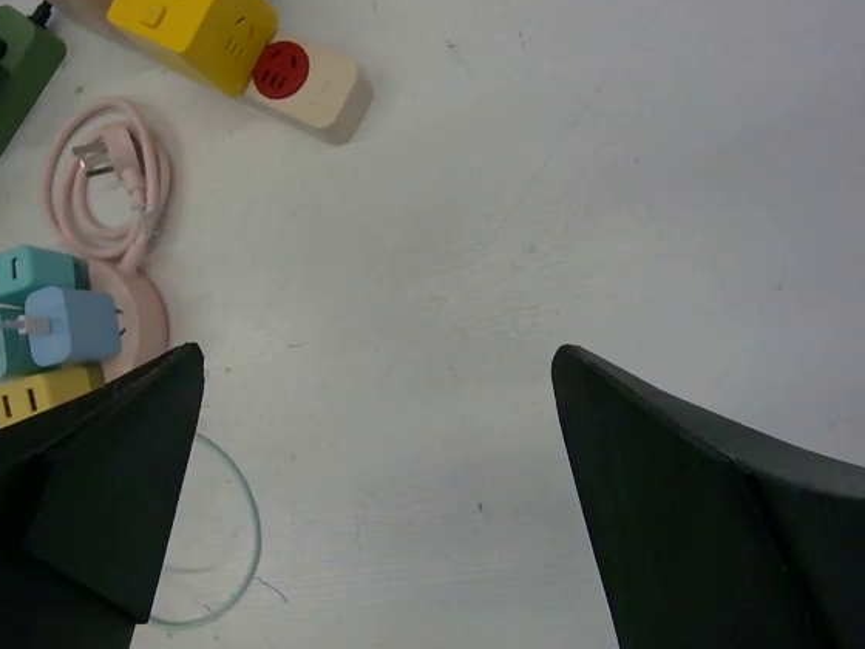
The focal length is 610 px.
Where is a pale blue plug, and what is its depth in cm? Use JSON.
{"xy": [84, 336], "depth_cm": 33.9}
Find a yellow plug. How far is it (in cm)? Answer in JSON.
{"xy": [190, 6], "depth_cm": 31.4}
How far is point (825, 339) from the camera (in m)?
0.300
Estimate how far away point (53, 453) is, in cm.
8.4
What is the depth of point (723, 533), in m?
0.075
